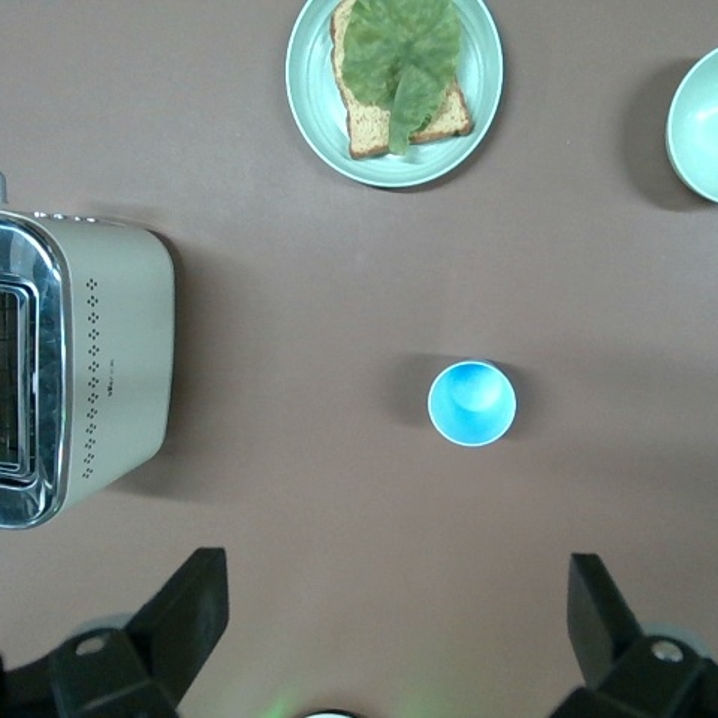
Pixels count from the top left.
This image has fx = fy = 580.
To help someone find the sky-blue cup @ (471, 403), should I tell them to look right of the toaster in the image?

yes

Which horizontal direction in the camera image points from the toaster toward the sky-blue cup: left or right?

right

